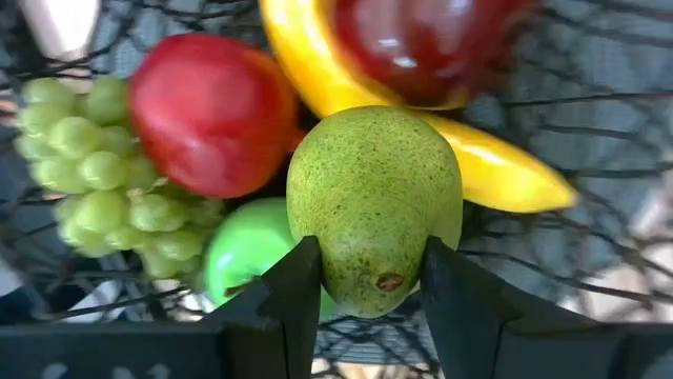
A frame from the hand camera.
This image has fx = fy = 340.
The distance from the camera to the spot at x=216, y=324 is 1.4 in.
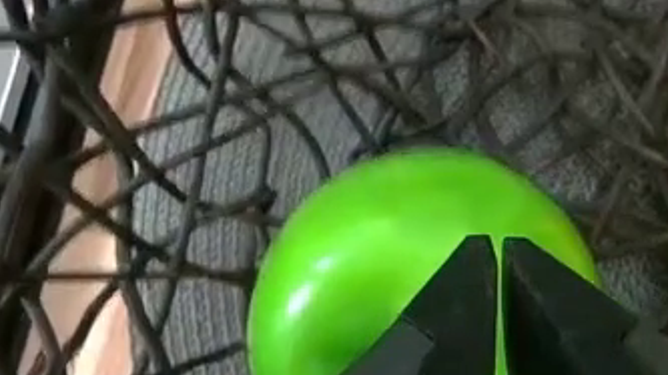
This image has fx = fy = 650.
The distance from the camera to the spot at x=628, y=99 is 6.8 in.
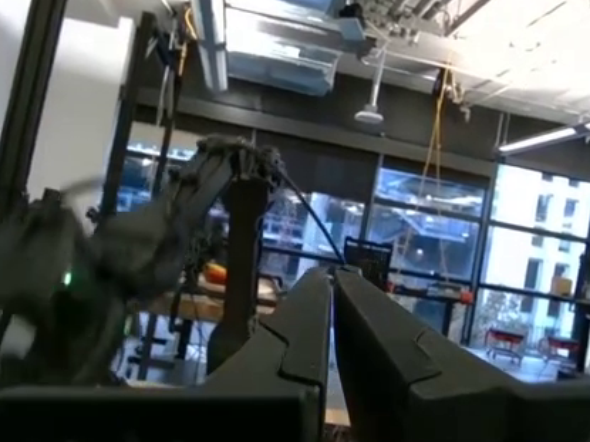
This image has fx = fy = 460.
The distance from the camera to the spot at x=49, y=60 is 25.1 in.
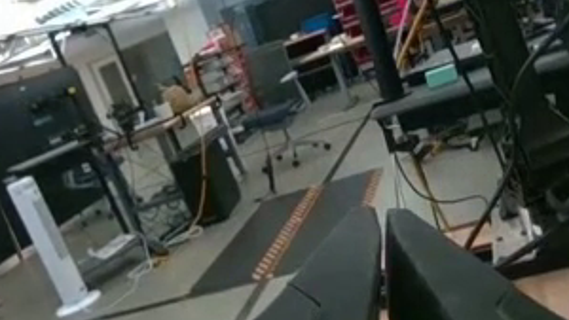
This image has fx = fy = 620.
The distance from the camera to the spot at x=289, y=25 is 217.3 in.
